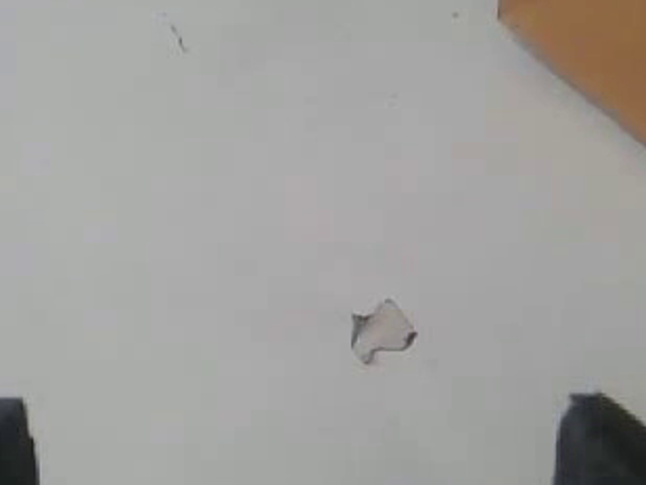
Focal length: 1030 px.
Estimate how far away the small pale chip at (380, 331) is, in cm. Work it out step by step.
Real size ≈ 2.0 cm
Edges: (352, 344), (409, 319)
Size in pixels = sqrt((409 - 352)^2 + (344 - 319)^2) = 62 px
Distance = focal length * real size / size in pixels = 1030 * 2.0 / 62 = 33.2 cm
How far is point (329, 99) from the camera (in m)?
0.428
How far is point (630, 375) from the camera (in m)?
0.298
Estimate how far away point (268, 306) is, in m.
0.343
